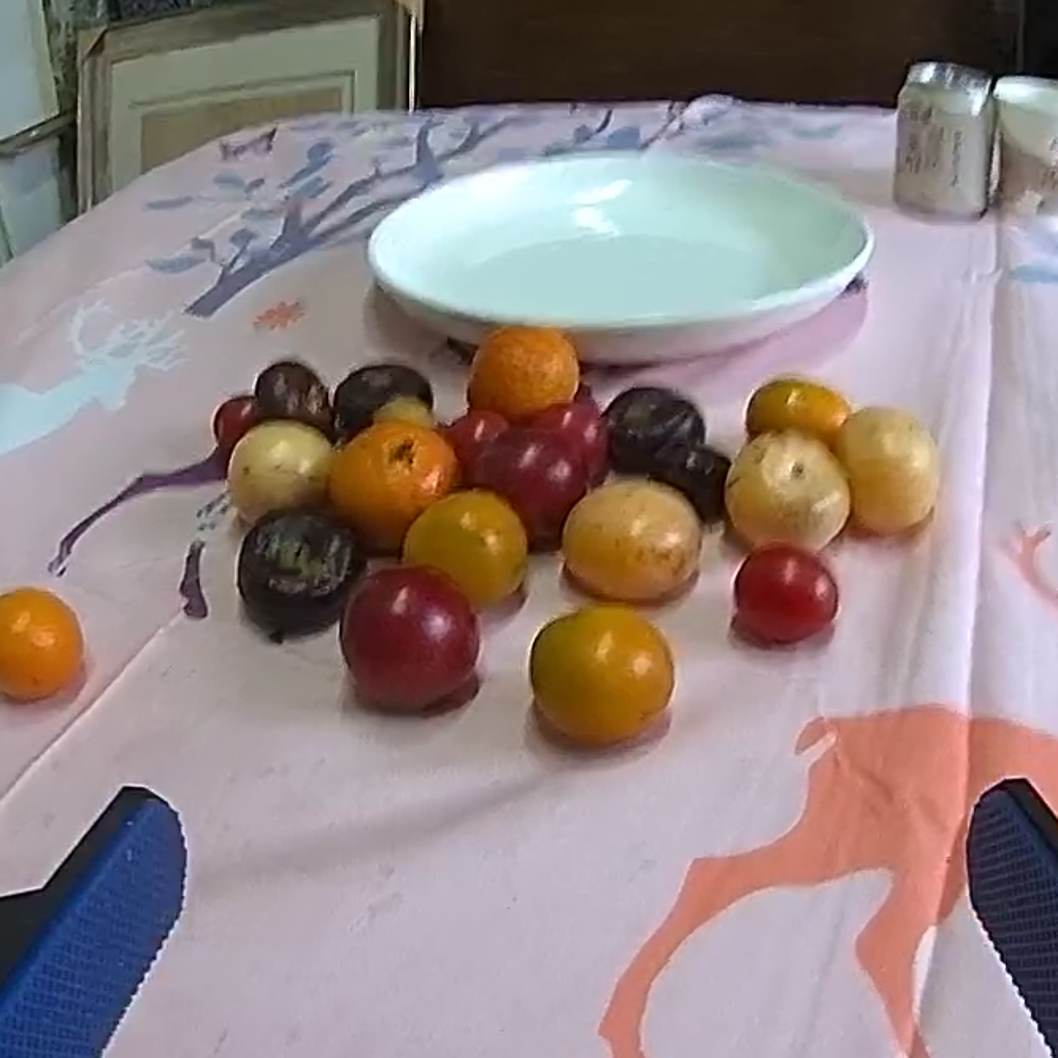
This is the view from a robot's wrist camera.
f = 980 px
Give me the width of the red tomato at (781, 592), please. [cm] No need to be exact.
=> 3 cm.
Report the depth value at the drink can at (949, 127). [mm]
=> 538 mm.
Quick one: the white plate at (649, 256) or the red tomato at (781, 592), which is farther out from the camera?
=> The white plate.
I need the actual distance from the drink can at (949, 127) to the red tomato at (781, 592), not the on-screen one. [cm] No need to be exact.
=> 40 cm.
